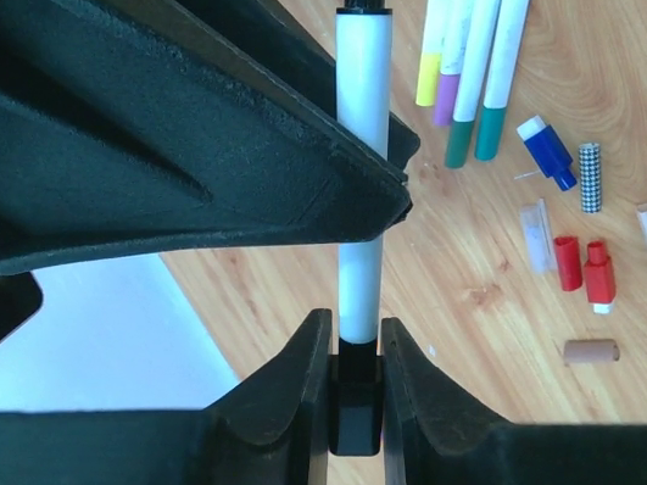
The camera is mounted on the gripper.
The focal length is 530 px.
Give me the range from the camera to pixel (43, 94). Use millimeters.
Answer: Approximately 90 mm.
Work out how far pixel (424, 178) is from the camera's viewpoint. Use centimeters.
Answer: Depth: 33.8 cm.
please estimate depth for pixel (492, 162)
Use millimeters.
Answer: Close to 299 mm.
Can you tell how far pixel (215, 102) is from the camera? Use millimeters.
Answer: It's 89 mm away.
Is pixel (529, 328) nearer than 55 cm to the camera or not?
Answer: Yes
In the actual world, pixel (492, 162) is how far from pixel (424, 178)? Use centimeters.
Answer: About 5.1 cm.
